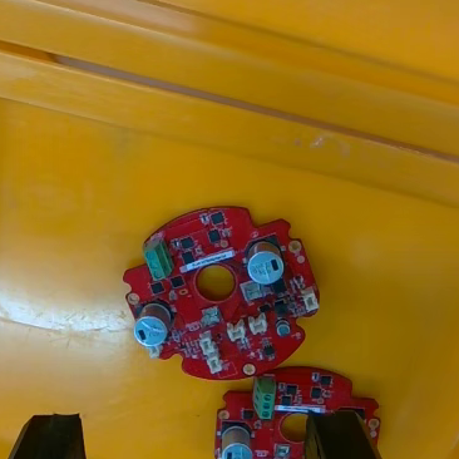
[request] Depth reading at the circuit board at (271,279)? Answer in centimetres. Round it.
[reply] 22
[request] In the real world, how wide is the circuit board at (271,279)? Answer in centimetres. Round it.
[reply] 9
